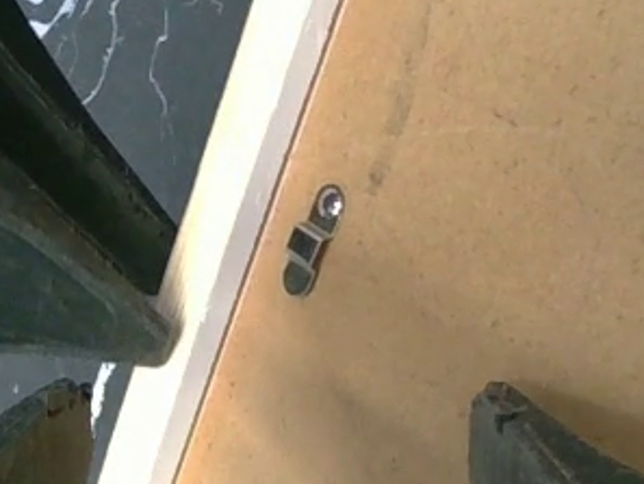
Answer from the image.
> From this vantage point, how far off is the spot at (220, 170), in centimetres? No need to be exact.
19
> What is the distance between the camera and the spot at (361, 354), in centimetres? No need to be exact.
17
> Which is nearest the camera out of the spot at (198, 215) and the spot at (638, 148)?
spot at (638, 148)
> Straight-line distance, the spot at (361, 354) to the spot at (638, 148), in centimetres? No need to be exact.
6
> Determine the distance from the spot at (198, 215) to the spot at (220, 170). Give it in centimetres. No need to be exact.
1
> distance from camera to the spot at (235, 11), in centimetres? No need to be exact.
22
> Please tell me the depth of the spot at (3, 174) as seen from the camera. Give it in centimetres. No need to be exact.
16
